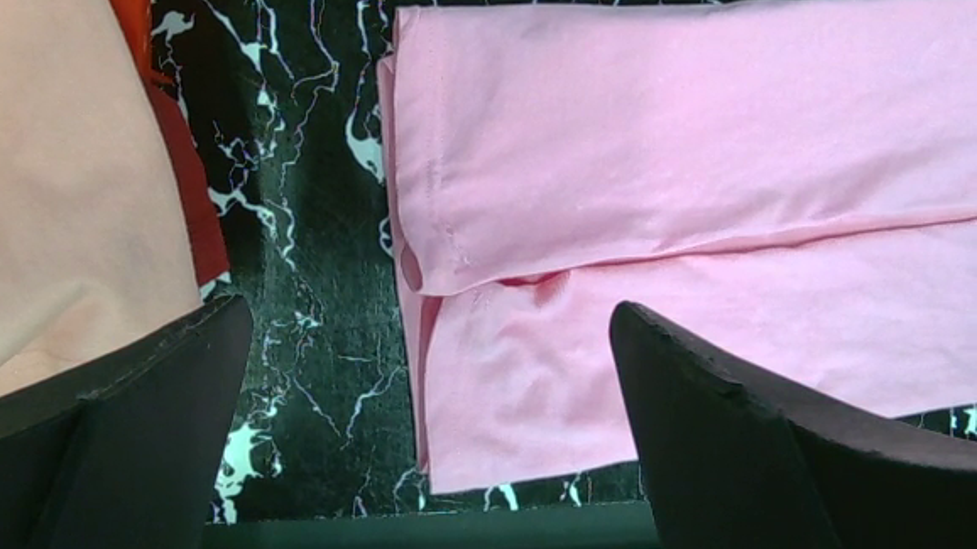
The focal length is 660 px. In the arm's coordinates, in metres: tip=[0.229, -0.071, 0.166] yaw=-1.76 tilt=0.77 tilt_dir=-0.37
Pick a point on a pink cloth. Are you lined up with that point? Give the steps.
Pink cloth: at (753, 169)
Going straight down, the gripper lands at: (374, 236)
Gap right in the picture ≈ 0.189 m
Gap up in the picture ≈ 0.032 m
Picture right, in the arm's axes = (cos(yaw), sin(yaw)) = (cos(-1.76), sin(-1.76)) = (-0.188, -0.982)
Picture up, in the arm's axes = (-sin(yaw), cos(yaw)) = (0.982, -0.188)
Move = gap right * picture right + gap up * picture up = 0.189 * (-0.188, -0.982) + 0.032 * (0.982, -0.188) = (-0.004, -0.192) m
Target = tip + move = (0.229, -0.071) + (-0.004, -0.192) = (0.225, -0.263) m
Distance to move = sqrt((-0.004)^2 + (-0.192)^2) = 0.192 m
Lined up (within 0.02 m)? 0.192 >= 0.02, so no
